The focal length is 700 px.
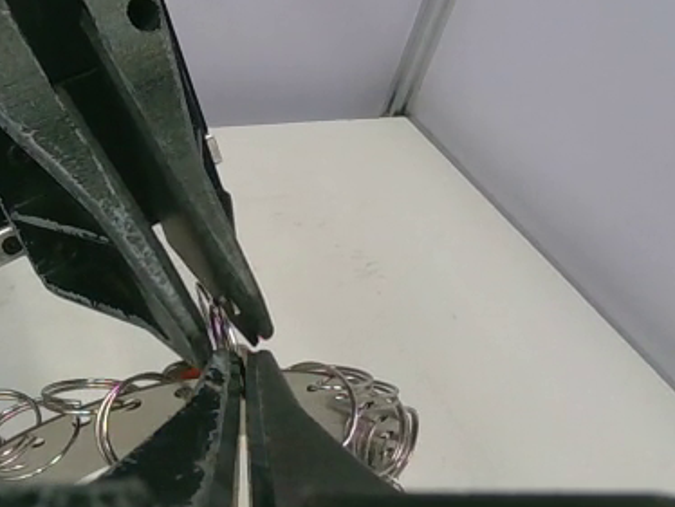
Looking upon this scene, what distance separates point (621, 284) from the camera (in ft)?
2.587

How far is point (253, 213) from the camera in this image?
745 millimetres

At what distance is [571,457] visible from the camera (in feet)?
2.025

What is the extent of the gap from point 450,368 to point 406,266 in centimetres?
13.8

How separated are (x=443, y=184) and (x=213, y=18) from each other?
342mm

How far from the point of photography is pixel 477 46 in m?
0.918

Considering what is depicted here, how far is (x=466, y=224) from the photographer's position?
844 mm

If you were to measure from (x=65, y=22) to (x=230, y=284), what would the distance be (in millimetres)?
81

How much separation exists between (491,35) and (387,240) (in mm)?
311

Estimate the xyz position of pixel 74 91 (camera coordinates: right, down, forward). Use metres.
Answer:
(-0.070, -0.043, 0.181)

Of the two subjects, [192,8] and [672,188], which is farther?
[192,8]

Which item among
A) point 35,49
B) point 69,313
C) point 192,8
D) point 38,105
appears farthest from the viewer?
point 192,8

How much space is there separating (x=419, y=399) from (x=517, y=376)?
0.371ft

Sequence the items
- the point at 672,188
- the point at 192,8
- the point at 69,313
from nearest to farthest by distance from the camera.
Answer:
the point at 69,313, the point at 672,188, the point at 192,8

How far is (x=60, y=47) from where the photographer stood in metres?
0.175

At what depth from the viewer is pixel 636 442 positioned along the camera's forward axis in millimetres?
654

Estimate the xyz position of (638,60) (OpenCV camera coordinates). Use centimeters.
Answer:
(29.6, -19.1, 74.4)

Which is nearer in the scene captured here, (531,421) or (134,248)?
(134,248)

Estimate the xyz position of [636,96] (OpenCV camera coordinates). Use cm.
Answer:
(29.7, -15.7, 75.0)

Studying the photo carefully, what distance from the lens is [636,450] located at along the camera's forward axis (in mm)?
648

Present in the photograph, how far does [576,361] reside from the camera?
71.6cm

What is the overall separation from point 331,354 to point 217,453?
541 mm

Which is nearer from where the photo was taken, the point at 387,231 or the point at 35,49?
the point at 35,49
